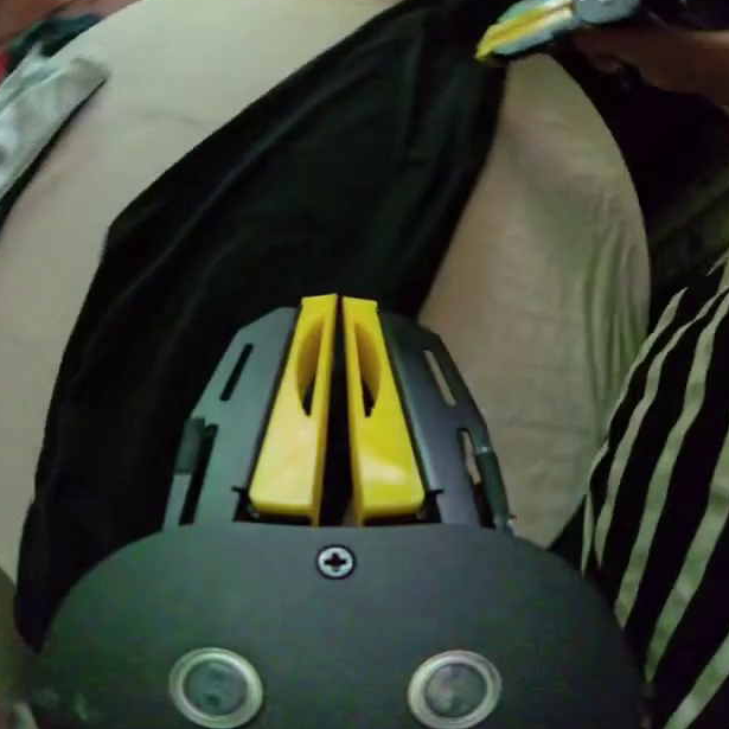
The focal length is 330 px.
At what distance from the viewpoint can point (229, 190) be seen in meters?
0.283

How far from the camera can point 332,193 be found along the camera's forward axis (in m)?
0.291

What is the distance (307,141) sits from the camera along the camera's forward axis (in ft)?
0.977

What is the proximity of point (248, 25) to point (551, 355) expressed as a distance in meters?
0.675

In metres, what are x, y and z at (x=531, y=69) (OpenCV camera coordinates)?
(0.289, -0.460, 0.359)

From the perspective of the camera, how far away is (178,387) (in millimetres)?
251

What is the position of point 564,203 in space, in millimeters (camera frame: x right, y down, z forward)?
(240, -177, 319)

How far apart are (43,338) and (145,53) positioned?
52.5 centimetres

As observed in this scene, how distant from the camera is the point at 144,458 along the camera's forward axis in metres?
0.238

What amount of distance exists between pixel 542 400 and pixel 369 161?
11.35 inches

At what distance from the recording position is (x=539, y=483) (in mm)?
271

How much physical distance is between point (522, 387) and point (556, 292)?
0.346 feet

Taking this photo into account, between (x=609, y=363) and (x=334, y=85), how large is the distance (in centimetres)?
44.6

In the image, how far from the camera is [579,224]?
0.315 meters

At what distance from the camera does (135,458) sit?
23.7cm

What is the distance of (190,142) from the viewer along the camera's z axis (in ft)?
0.997

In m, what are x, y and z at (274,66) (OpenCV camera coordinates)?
(-0.122, -0.408, 0.327)

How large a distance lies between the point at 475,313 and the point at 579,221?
18.9cm
